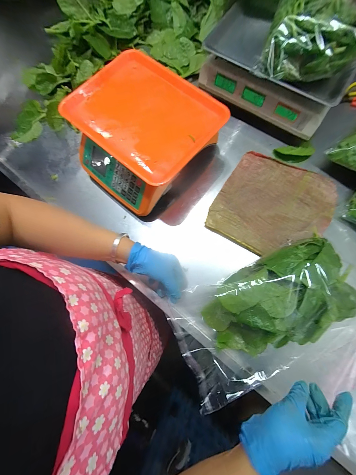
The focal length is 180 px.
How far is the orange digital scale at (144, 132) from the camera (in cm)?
43.3
